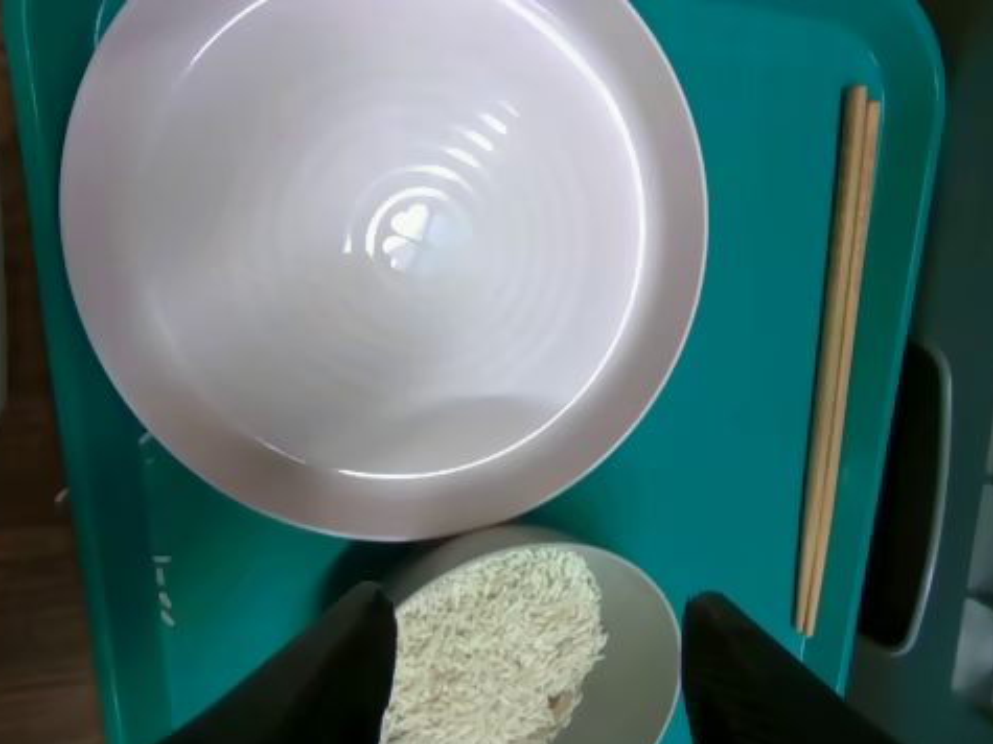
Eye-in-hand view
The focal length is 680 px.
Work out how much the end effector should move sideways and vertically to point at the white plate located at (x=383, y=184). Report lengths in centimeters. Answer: left 4.9cm and up 3.4cm
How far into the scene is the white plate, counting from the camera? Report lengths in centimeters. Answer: 20.7cm
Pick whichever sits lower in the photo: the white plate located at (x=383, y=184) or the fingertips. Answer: the fingertips
